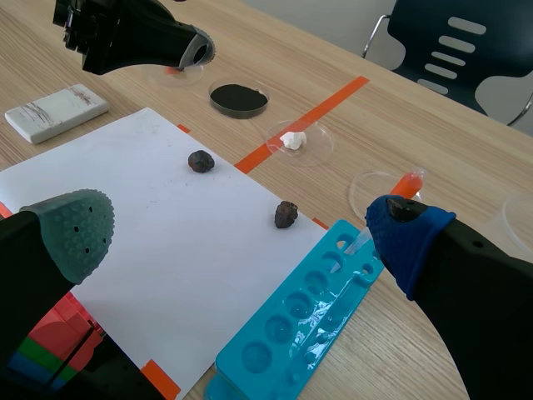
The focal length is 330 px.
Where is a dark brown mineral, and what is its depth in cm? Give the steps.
Position in the image: (286, 216)
Edges: (283, 227), (289, 201)
Apparent size = sqrt((289 - 283)**2 + (227 - 201)**2) = 27 px
Real size ~ 2.8 cm
Distance from the camera = focal length * real size / apparent size = 330 * 2.8 / 27 = 34.2 cm
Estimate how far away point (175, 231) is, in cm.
32.6
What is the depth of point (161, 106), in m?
0.448
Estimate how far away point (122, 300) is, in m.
0.277
